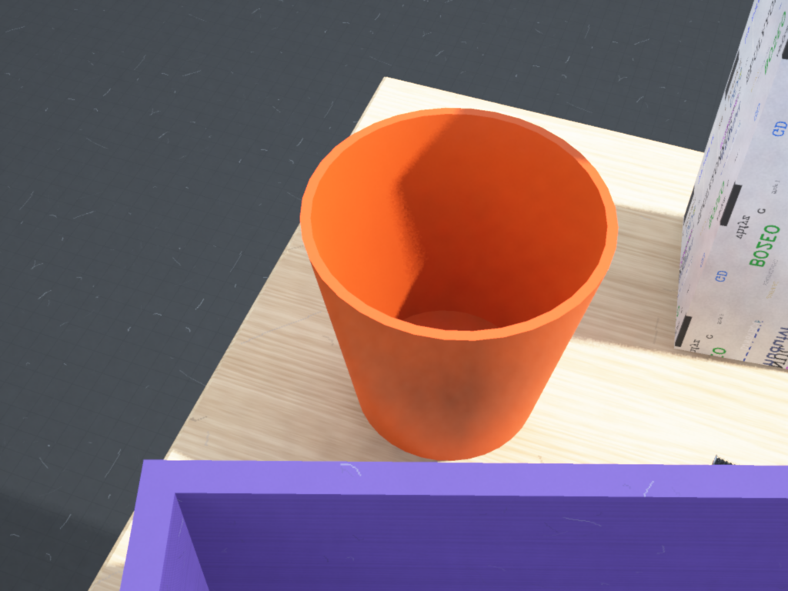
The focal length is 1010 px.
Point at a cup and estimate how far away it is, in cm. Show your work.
Location: (455, 263)
Edges: (419, 110), (527, 419)
Size in pixels = √((527 − 419)² + (419 − 110)²) = 327 px
True size ≈ 10.5 cm
Depth = focal length × true size ÷ size in pixels = 1010 × 10.5 ÷ 327 = 32.4 cm
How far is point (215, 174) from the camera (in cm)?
129.8
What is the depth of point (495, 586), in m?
0.290
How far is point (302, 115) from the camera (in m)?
1.369
